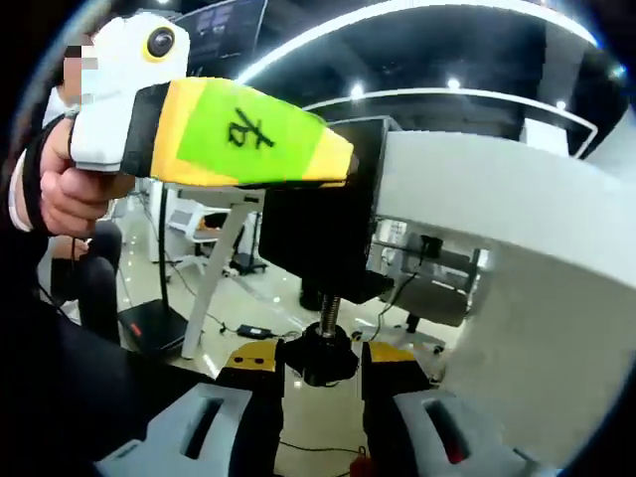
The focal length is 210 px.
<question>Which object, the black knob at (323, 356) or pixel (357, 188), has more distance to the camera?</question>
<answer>The black knob at (323, 356)</answer>
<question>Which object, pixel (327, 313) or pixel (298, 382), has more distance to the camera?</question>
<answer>Pixel (298, 382)</answer>
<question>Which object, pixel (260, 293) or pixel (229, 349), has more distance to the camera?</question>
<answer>Pixel (260, 293)</answer>
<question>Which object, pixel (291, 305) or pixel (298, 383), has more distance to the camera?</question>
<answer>Pixel (291, 305)</answer>
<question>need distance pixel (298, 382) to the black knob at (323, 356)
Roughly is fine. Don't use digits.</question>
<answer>Eighty-six centimetres</answer>
